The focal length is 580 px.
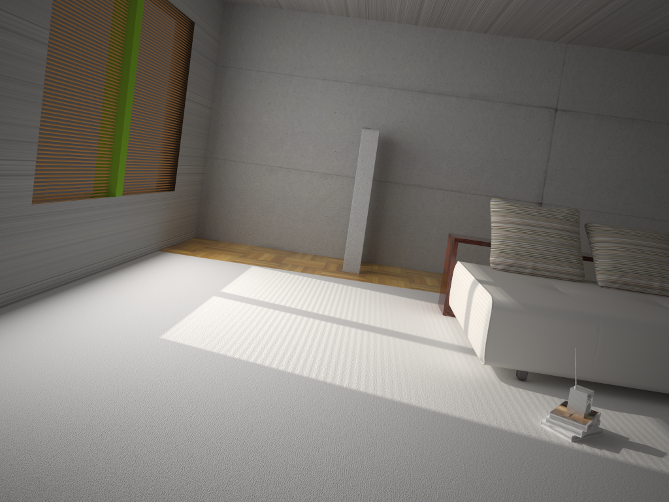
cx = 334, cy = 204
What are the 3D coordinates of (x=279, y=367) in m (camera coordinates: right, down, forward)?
(-0.32, 0.95, 3.36)

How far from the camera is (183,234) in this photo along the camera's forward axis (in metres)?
7.26

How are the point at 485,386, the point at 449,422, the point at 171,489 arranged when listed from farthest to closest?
the point at 485,386, the point at 449,422, the point at 171,489

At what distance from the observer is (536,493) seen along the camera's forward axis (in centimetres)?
234

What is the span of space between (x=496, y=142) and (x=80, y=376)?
19.5 feet

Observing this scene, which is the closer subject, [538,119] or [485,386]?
[485,386]

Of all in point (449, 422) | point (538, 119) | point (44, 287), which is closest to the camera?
point (449, 422)

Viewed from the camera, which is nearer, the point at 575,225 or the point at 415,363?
the point at 415,363

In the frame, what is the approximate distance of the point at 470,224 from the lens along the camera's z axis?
7545 millimetres

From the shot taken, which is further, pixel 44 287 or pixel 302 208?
pixel 302 208

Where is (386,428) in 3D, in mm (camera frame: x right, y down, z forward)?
(247, 1065, 2750)

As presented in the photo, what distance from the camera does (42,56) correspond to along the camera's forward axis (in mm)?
3788

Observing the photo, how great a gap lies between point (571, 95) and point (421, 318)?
4.05 metres

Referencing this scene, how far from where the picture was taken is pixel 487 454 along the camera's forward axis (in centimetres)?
262

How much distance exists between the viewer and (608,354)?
3.58 meters

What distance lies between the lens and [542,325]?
360 cm

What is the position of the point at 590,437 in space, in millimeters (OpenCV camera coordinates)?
(1314, 1195, 2966)

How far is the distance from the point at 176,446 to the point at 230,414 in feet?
1.23

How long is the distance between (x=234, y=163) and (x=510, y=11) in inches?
153

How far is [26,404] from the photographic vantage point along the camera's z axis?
2499 millimetres

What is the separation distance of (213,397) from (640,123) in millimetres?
6645

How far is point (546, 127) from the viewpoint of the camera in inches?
292

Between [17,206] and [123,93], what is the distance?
1.70 metres
